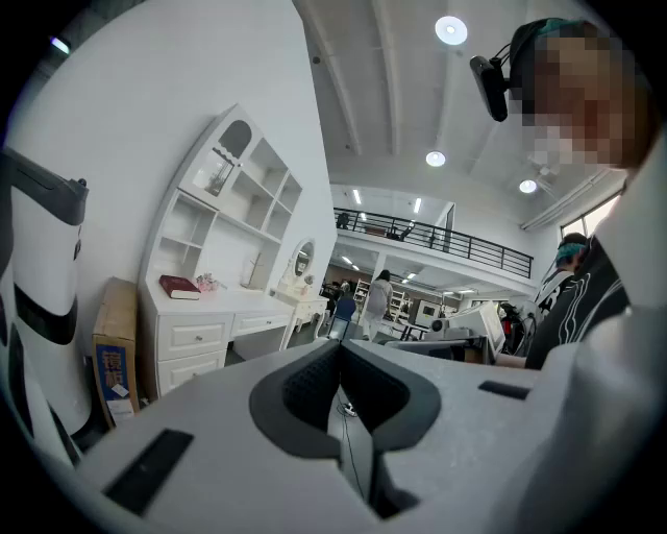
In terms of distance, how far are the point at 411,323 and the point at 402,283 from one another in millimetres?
3979

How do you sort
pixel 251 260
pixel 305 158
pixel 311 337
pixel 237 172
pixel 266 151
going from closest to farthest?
pixel 237 172, pixel 266 151, pixel 251 260, pixel 305 158, pixel 311 337

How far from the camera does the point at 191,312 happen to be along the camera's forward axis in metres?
0.507

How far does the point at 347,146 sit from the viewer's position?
472.3 centimetres

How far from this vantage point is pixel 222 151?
0.674 m

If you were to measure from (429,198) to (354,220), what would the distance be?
9.394ft

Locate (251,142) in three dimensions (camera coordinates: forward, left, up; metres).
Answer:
(0.811, 0.550, 0.816)

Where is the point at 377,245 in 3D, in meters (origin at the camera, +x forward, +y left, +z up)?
(4.708, -1.321, 0.608)

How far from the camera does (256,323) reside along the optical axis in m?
0.907

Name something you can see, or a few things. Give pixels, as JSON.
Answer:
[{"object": "red book", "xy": [178, 287]}]

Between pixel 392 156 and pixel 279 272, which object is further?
pixel 392 156

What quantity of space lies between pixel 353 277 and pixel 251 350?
4941mm

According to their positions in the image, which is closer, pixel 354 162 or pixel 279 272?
pixel 279 272

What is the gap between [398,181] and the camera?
16.149ft

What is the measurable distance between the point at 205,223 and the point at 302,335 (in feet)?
8.122

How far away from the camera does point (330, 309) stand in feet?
10.671

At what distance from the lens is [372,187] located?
5.344 m

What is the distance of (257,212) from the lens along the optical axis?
47.81 inches
